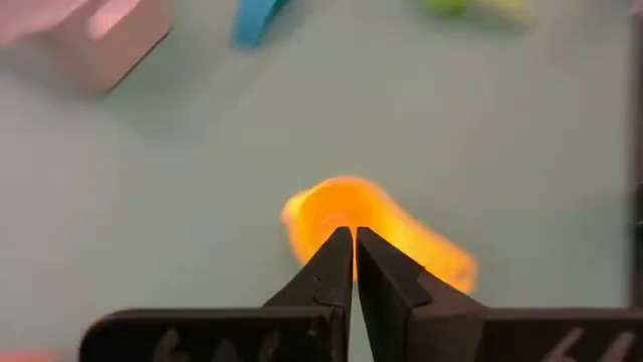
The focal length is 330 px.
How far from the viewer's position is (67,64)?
0.262m

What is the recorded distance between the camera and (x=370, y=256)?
8.3cm

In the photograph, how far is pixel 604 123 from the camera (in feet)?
1.110

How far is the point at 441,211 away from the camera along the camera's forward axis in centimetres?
28.1

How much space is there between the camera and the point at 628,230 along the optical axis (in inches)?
11.30

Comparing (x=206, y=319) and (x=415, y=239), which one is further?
(x=415, y=239)

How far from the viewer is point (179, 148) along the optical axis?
0.288 metres

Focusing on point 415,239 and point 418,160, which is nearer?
point 415,239

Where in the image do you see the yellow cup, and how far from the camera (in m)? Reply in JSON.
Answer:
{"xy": [427, 250], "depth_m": 0.229}

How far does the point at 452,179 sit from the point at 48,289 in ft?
1.083

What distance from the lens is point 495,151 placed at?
1.027 feet

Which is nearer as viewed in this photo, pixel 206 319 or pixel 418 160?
pixel 206 319

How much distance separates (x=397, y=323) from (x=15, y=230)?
1.013ft

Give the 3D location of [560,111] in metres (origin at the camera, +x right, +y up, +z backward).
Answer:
(0.249, 0.077, -0.341)

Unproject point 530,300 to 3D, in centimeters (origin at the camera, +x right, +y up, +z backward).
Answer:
(16.3, -9.1, -25.5)

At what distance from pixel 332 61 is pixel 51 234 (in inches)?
11.47

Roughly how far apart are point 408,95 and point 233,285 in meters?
0.245

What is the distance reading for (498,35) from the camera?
1.254 feet
